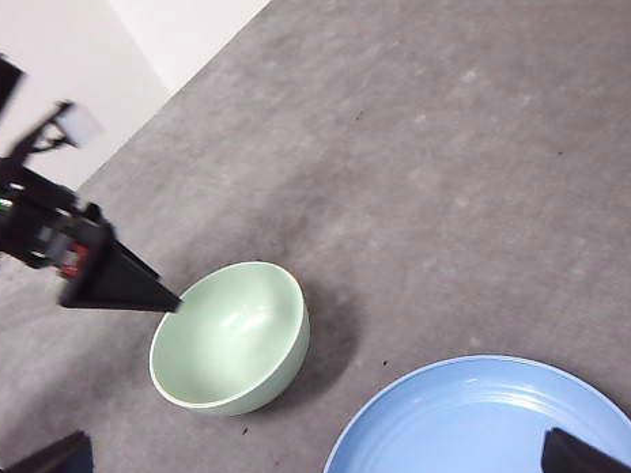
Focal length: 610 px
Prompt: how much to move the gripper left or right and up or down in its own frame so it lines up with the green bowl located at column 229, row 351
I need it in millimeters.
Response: Left 76 mm, down 160 mm

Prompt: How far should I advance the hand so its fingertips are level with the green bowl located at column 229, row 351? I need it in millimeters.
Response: Approx. 377 mm

